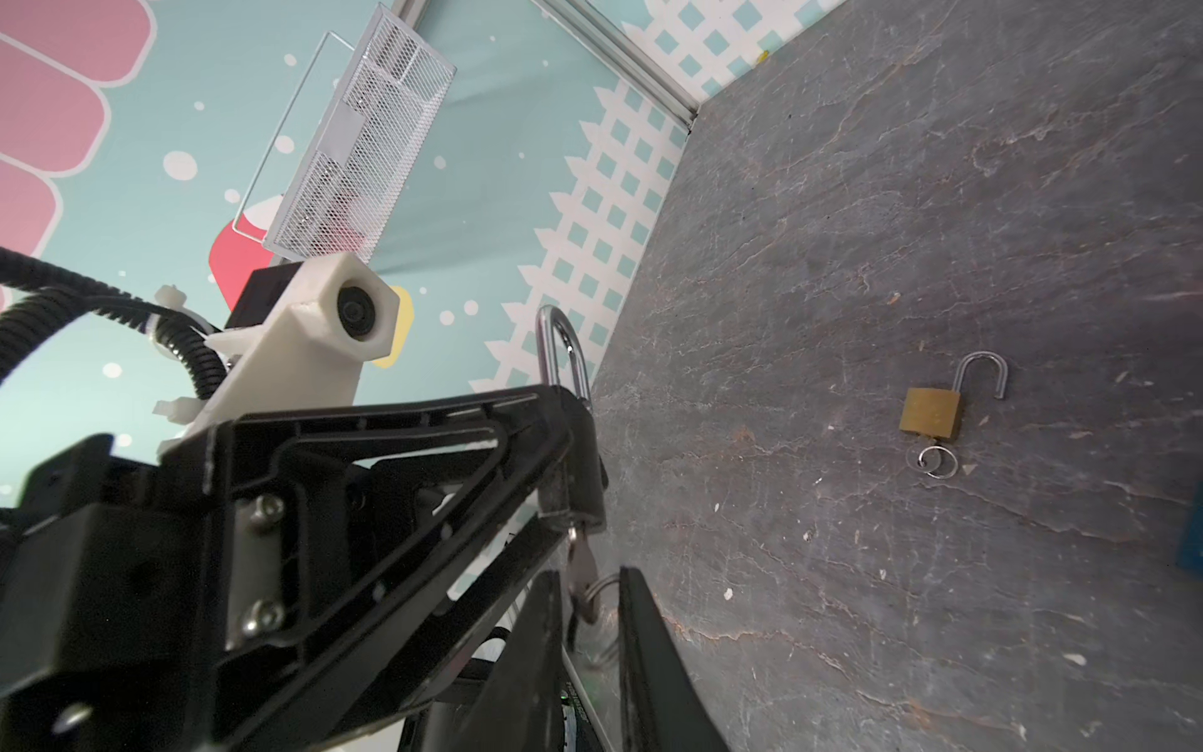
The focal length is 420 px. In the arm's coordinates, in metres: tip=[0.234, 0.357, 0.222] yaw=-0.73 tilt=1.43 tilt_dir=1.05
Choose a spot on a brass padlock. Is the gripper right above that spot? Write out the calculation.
Brass padlock: pixel (933, 405)
Spot straight below the gripper: (586, 600)
Gap right in the picture ≈ 0.048 m
Gap up in the picture ≈ 0.118 m
Picture right, in the arm's axes = (cos(yaw), sin(yaw)) = (cos(-0.73), sin(-0.73)) = (0.745, -0.667)
Picture up, in the arm's axes = (-sin(yaw), cos(yaw)) = (0.667, 0.745)
Move = gap right × picture right + gap up × picture up = 0.048 × (0.745, -0.667) + 0.118 × (0.667, 0.745) = (0.114, 0.056) m
Target = tip + move = (0.234, 0.357) + (0.114, 0.056) = (0.348, 0.413) m
Distance to move = √(0.114² + 0.056²) = 0.127 m
Lined up (within 0.02 m)? 0.127 ≥ 0.02, so no
